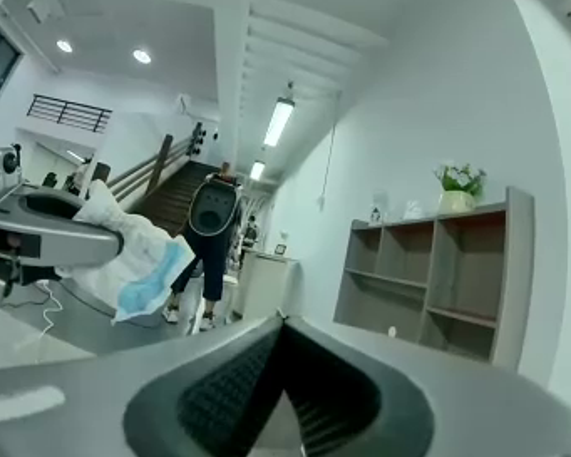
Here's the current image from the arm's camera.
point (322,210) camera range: 7.5 feet
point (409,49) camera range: 4.0 feet
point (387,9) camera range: 4.5 feet
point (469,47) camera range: 2.5 feet
